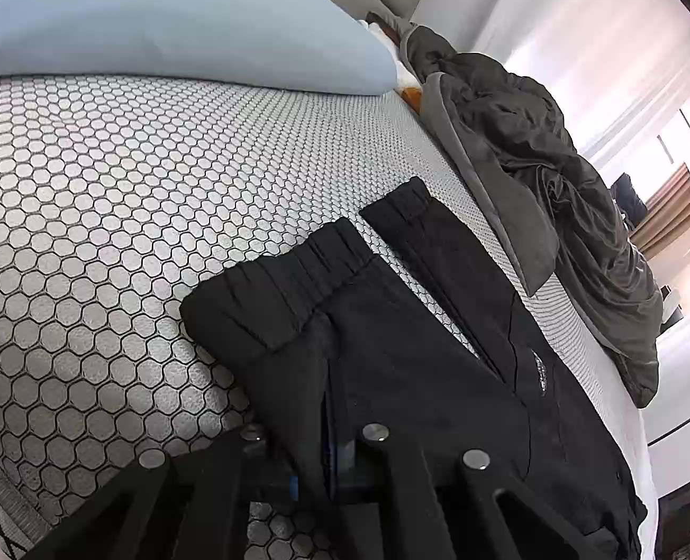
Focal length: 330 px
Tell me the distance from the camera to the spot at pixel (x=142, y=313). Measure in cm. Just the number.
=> 10.4
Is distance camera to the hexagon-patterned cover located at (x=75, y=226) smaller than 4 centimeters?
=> no
